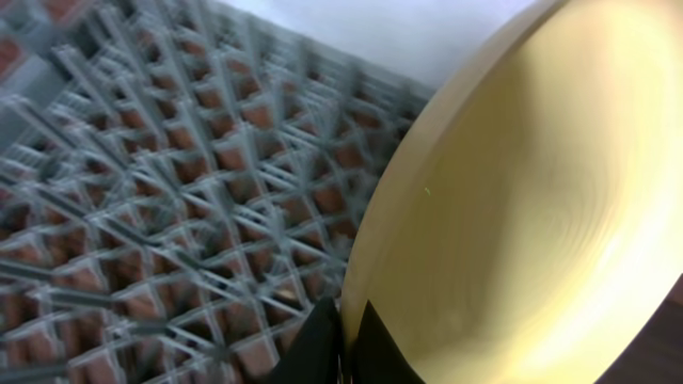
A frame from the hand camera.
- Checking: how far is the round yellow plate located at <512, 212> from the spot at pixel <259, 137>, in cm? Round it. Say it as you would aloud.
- Twenty-eight centimetres
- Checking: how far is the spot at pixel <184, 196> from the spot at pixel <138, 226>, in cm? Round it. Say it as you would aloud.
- Five centimetres
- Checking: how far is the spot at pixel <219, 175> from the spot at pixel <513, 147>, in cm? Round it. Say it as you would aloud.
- Twenty-eight centimetres
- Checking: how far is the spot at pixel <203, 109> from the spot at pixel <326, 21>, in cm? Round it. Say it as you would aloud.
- Sixteen centimetres
